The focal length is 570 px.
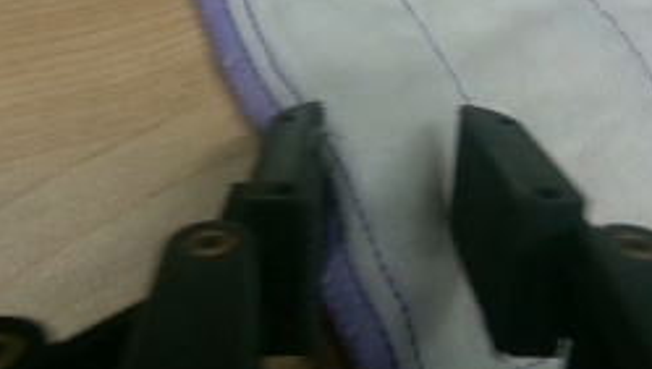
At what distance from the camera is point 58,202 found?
0.106 metres

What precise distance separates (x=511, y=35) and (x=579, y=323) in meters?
0.085

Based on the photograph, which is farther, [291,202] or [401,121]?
[401,121]

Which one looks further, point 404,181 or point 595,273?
point 404,181

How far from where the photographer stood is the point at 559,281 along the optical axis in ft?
0.241

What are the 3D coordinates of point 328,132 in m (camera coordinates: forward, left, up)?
(0.102, -0.001, 0.010)

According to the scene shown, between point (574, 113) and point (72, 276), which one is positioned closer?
point (72, 276)

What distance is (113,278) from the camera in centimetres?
10.2

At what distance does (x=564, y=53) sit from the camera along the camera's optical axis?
0.133m

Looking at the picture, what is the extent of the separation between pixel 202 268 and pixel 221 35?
0.241 feet

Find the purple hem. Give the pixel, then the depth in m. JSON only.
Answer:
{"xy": [234, 58], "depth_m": 0.122}

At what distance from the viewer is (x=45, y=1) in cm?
12.3

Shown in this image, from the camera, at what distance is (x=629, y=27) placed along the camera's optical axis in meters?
0.138

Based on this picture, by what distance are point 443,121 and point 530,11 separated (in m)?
0.052

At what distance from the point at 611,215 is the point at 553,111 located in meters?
0.031

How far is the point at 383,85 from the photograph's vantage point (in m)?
0.109

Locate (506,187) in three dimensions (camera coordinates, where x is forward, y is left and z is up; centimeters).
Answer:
(7.5, -2.4, 0.0)

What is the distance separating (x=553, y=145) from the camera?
0.394 ft
